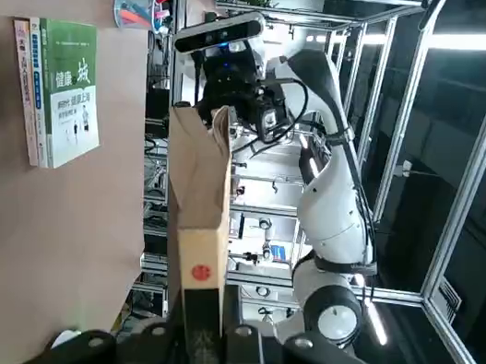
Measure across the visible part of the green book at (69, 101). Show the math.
True span ~ 23.6 cm
Edges: (68, 22), (71, 160)
Span in the image = sqrt((71 - 68)**2 + (160 - 22)**2) = 138 px
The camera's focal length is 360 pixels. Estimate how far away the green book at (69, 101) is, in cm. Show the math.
Distance = focal length * true span / span in the image = 360 * 23.6 / 138 = 61.6 cm
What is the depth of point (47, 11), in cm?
60.3
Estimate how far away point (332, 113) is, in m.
0.553
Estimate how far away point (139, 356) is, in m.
0.096
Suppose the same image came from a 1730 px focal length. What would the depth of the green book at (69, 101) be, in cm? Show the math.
Distance = focal length * true span / span in the image = 1730 * 23.6 / 138 = 295.9 cm
